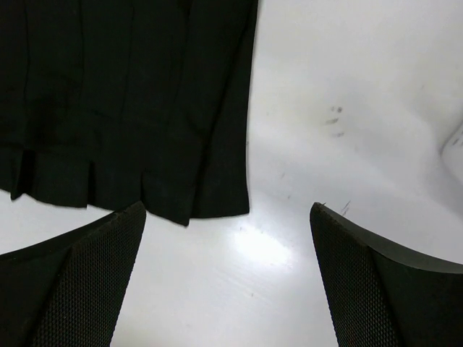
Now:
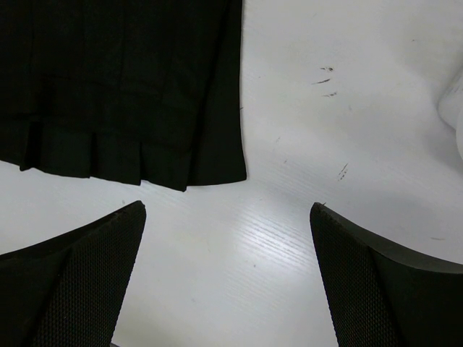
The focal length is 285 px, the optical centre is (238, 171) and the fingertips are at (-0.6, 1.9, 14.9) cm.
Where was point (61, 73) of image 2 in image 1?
[58, 101]
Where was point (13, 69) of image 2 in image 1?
[6, 94]
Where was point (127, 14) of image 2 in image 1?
[133, 45]
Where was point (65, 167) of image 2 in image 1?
[60, 196]
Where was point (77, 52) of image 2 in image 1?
[76, 80]
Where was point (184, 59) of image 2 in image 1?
[191, 93]
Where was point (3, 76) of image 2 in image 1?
out of view
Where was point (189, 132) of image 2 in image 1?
[194, 166]
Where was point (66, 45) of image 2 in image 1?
[65, 73]
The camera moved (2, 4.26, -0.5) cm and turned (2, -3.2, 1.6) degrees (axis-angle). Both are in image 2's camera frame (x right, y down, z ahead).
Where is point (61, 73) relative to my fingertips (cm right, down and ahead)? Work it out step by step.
Same point in image 1: (58, 101)
Lens distortion: small
Corrected for the turn = (58, 101) rotated by (-2, 3.2, -1.6) degrees = (79, 118)
Shift in y = 118 - 73 = 45 px
Pixels from centre = 118 - 171 = -53 px
Depth = (focal length * move down - pixels from centre * move ahead) / shift = (285 * 4.26 - (-53) * (-0.5)) / 45 = (1214.1 - 26.5) / 45 = 1187.6 / 45 = 26.4 cm
Right of the camera: about -16.6 cm
Down from the camera: about -9.3 cm
Offset = (right, down, depth) - fingertips = (-16.6, -9.3, 26.4) - (-0.6, 1.9, 14.9) = (-16.0, -11.2, 11.5) cm
Between the fingers? no
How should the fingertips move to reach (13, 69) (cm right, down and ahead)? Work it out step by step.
Same point in image 1: (6, 94)
Lens distortion: small
Corrected for the turn = (6, 94) rotated by (-2, 3.2, -1.6) degrees = (31, 114)
Shift in y = 114 - 69 = 45 px
Pixels from centre = 114 - 171 = -57 px
Depth = (focal length * move down - pixels from centre * move ahead) / shift = (285 * 4.26 - (-57) * (-0.5)) / 45 = (1214.1 - 28.5) / 45 = 1185.6 / 45 = 26.3 cm
Right of the camera: about -21.1 cm
Down from the camera: about -9.6 cm
Offset = (right, down, depth) - fingertips = (-21.1, -9.6, 26.3) - (-0.6, 1.9, 14.9) = (-20.5, -11.5, 11.4) cm
Between the fingers? no
